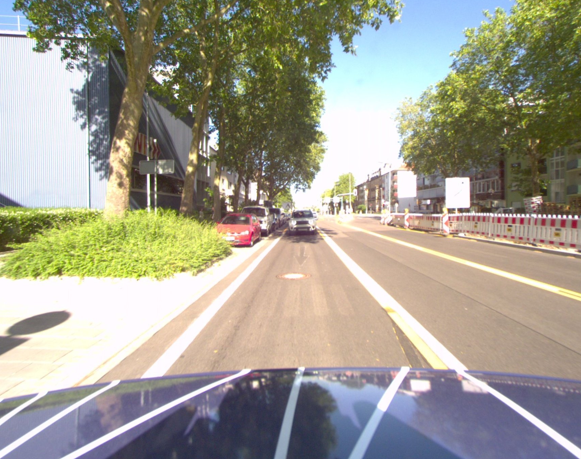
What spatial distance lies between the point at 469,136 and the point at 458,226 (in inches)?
785

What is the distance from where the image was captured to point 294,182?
5609 cm

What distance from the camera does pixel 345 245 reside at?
1452 centimetres

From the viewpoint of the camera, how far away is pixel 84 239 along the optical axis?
7229 millimetres

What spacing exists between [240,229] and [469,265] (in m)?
8.85

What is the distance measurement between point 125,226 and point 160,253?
128cm

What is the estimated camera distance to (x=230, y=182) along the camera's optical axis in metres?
59.9

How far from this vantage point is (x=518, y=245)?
1118 centimetres

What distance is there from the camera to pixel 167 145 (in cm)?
2814

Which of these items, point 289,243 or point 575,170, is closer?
point 289,243

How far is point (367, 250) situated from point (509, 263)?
5.01 metres

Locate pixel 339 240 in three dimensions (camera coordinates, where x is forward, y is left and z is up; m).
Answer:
(16.50, -2.68, -0.59)

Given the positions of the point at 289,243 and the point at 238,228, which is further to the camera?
the point at 289,243

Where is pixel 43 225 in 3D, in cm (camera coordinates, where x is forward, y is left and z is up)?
(1116, 866, 16)

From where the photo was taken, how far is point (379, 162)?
96.8 feet

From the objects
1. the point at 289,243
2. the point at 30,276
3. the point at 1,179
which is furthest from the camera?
the point at 1,179

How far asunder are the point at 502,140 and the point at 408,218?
22.7m

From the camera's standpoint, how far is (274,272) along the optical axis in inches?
343

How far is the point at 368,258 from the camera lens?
10.3 metres

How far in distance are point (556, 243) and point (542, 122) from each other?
1792 centimetres

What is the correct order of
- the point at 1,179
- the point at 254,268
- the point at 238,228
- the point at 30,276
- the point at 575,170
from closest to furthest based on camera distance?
the point at 30,276 → the point at 254,268 → the point at 238,228 → the point at 1,179 → the point at 575,170

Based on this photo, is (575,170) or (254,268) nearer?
(254,268)

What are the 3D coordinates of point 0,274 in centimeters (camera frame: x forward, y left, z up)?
(767, 690, -106)
